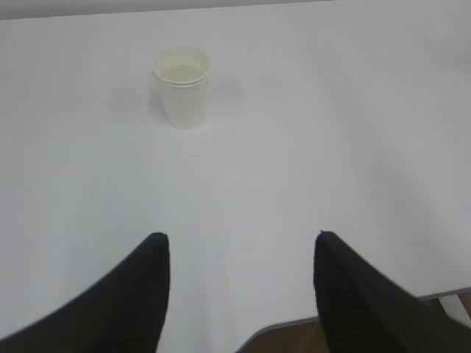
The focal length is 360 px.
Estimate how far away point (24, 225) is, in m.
0.383
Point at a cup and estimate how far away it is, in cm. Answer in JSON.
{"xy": [182, 87], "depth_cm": 41.3}
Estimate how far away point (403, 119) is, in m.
0.493
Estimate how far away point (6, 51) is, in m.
0.566
